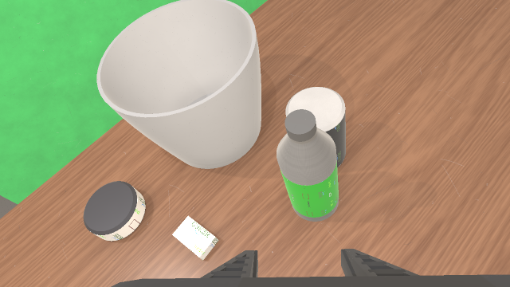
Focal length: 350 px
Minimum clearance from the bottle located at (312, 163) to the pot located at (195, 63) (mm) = 75
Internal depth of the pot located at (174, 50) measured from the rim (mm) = 167
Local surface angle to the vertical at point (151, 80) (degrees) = 10
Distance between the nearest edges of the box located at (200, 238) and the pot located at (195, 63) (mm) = 79
